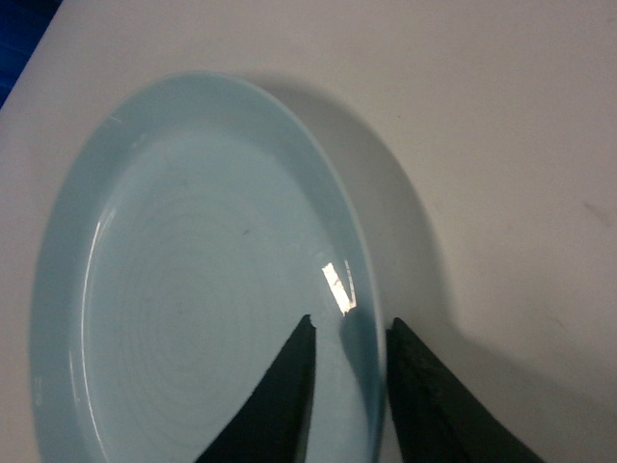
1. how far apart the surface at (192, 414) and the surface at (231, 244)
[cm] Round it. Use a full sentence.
Going straight from the surface at (192, 414) to the surface at (231, 244) covers 6 cm.
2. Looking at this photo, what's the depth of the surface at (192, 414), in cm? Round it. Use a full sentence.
The surface at (192, 414) sits 14 cm from the camera.
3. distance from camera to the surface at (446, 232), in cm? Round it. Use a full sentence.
From where the picture was taken, the surface at (446, 232) is about 10 cm away.
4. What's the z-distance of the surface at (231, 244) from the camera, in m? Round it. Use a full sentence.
The surface at (231, 244) sits 0.14 m from the camera.
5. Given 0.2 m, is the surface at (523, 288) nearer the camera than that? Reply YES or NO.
YES.
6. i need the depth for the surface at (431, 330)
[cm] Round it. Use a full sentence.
Along the camera's viewing axis, the surface at (431, 330) is 10 cm out.
